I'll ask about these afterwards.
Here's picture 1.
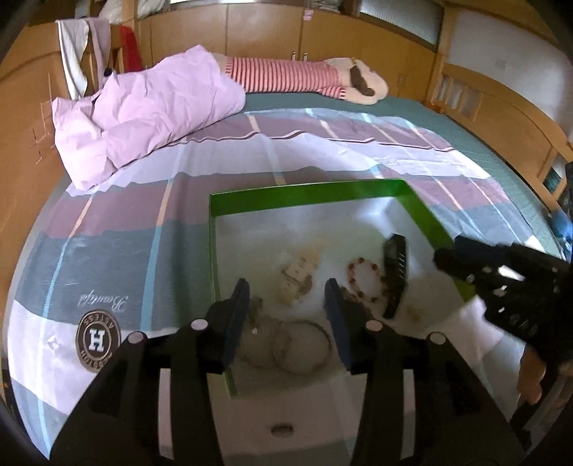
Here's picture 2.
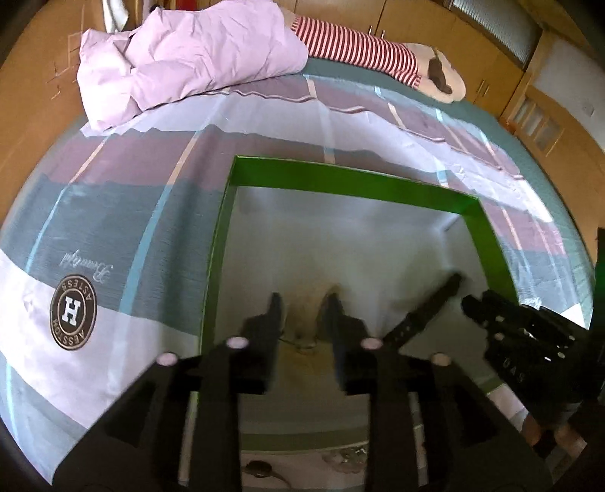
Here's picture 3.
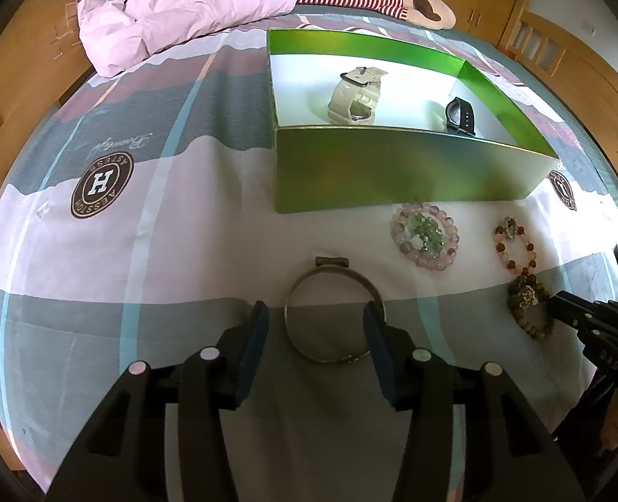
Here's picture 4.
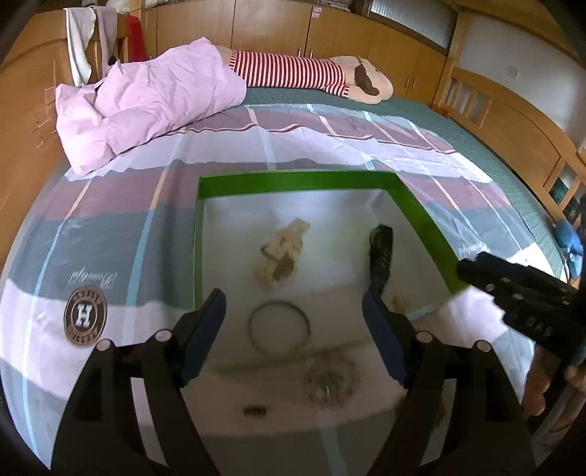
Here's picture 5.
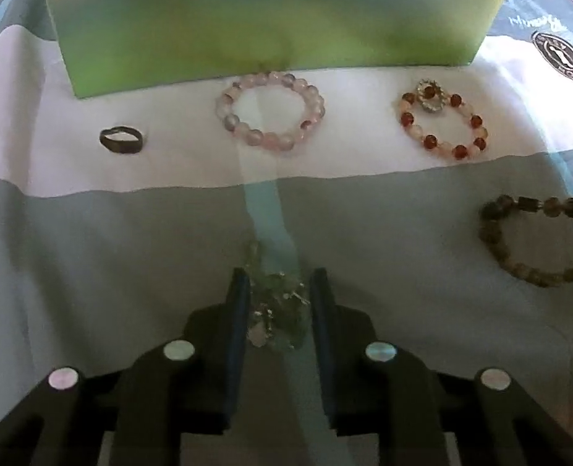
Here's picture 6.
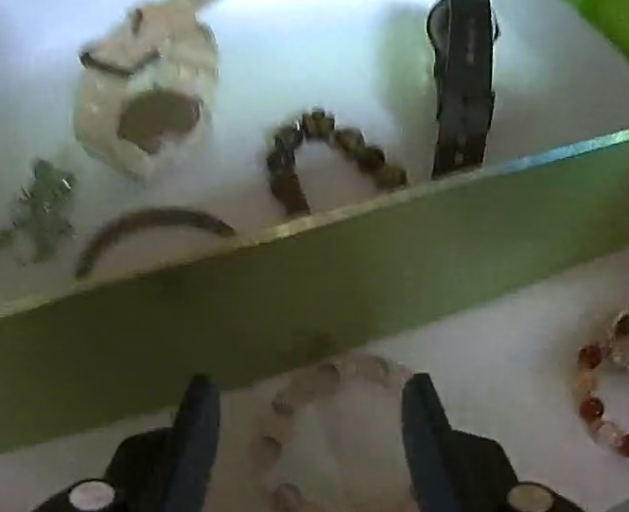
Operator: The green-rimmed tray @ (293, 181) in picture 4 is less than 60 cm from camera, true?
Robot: yes
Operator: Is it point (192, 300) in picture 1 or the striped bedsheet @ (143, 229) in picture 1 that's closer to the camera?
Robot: point (192, 300) in picture 1
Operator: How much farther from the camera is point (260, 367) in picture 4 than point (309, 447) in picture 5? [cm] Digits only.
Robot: 6
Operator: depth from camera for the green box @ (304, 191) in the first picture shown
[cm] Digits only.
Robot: 27
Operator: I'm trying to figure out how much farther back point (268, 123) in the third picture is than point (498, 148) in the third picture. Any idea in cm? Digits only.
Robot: 9
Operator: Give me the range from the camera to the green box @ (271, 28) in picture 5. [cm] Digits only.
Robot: 18
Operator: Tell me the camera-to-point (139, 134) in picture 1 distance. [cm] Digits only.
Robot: 37
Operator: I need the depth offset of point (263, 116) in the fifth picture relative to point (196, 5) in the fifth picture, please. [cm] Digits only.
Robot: 4
